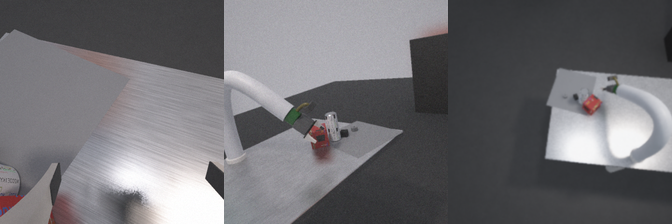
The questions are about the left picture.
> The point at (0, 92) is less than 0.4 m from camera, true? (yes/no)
yes
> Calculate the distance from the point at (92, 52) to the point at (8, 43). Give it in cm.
18.3 cm
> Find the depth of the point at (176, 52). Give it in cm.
106.3 cm
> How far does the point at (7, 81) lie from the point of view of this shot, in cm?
27.0 cm
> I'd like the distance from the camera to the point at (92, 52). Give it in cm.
28.1 cm
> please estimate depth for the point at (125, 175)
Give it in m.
0.190 m
